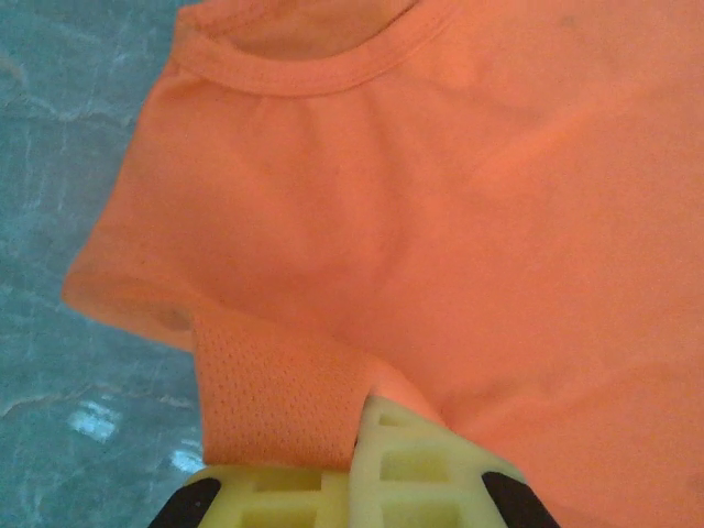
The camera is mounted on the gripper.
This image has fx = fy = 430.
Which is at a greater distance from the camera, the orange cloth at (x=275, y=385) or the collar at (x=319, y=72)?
collar

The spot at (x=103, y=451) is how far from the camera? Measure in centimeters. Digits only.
17.9

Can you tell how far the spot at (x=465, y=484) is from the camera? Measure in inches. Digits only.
2.4

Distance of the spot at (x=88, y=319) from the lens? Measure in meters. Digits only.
0.175

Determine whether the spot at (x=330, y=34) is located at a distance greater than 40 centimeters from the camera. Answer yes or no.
no

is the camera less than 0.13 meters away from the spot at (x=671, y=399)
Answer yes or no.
no

